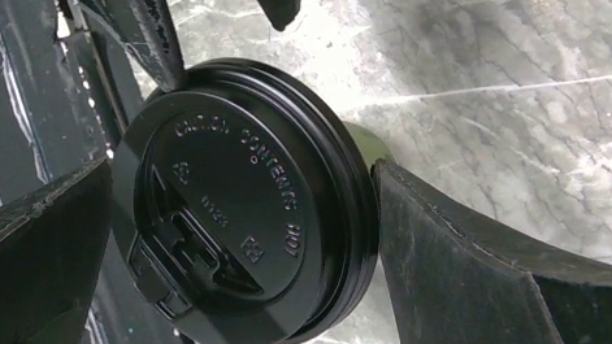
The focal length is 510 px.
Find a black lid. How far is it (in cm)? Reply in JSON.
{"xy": [247, 226], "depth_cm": 14.3}
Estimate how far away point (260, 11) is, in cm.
29.1
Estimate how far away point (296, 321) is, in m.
0.138
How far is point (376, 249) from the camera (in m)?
0.143
